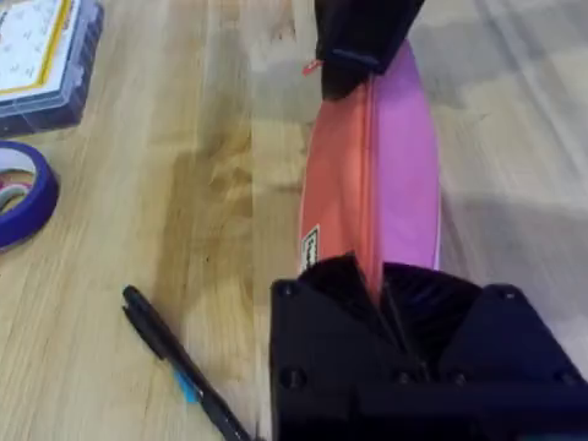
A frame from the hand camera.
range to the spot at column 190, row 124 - 38.6 centimeters
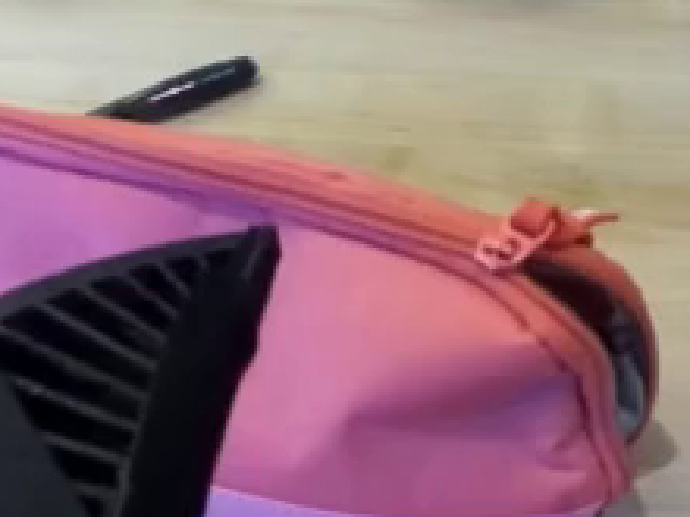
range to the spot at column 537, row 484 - 28.9 centimeters
